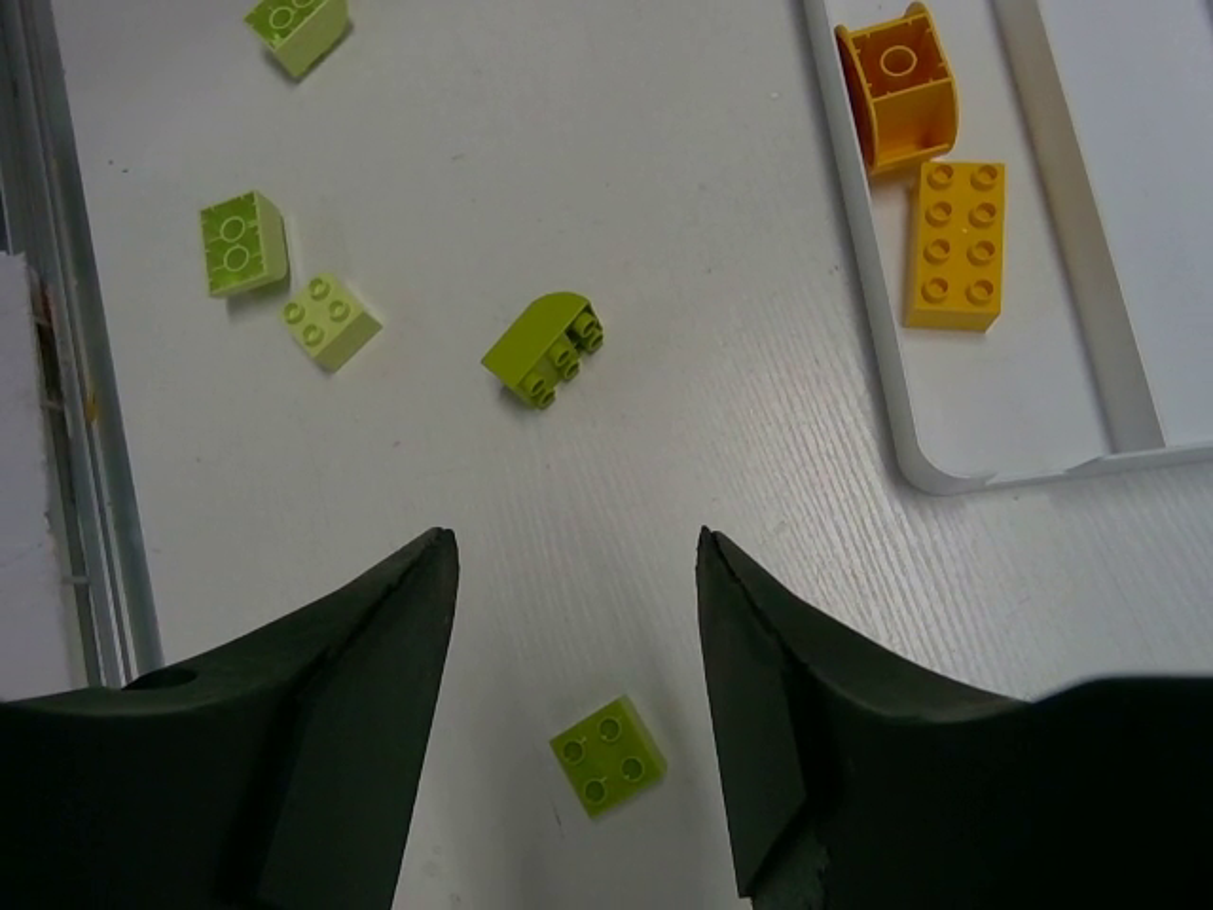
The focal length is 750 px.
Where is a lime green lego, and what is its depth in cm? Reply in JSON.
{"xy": [609, 757], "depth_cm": 27.1}
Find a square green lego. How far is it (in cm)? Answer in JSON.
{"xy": [300, 29], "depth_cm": 37.0}
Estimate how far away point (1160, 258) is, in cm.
28.8
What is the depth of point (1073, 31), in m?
0.313
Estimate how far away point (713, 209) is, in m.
0.330
